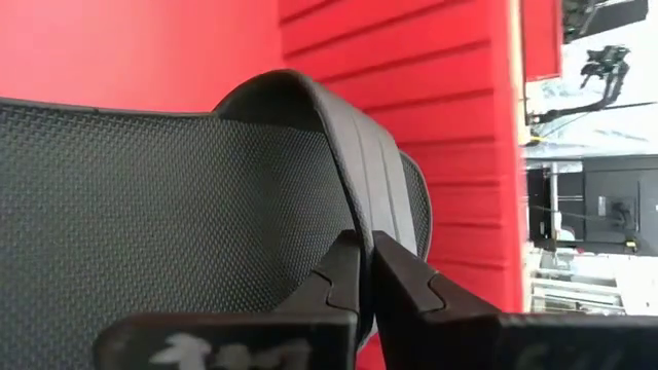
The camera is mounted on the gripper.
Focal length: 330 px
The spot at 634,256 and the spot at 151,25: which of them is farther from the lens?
Farther: the spot at 634,256
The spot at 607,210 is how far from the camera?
1.96m from the camera.
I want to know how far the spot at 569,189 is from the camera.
2.12m from the camera.
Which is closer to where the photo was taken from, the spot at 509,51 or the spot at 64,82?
It looks like the spot at 64,82 is nearer.
